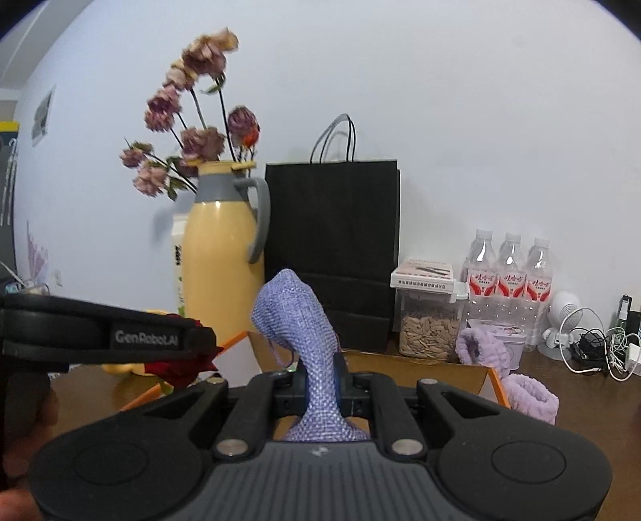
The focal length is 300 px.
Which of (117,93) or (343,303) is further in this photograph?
(117,93)

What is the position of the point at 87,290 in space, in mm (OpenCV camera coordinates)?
(-1042, 6, 1025)

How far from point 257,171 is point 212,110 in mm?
246

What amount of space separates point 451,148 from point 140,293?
998 millimetres

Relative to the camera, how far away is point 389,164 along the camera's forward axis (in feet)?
1.450

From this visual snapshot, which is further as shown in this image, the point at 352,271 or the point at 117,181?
the point at 117,181

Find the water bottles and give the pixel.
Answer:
(509,273)

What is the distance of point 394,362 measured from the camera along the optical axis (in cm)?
35.0

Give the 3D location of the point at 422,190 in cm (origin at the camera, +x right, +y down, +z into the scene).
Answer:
(20.2, -19.8, 55.0)

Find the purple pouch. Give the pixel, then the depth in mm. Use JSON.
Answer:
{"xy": [305, 337], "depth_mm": 124}

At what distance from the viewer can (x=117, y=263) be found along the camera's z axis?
0.898m

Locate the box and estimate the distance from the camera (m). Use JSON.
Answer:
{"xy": [457, 371], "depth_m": 0.325}

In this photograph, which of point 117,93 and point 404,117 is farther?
point 117,93

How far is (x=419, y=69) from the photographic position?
0.481m

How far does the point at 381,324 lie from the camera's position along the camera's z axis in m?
0.510

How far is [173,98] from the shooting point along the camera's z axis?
0.401 meters

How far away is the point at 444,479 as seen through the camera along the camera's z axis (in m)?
0.045

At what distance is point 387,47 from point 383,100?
14.8 cm

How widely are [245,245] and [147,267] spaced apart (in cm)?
60.4

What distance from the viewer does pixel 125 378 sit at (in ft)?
1.243
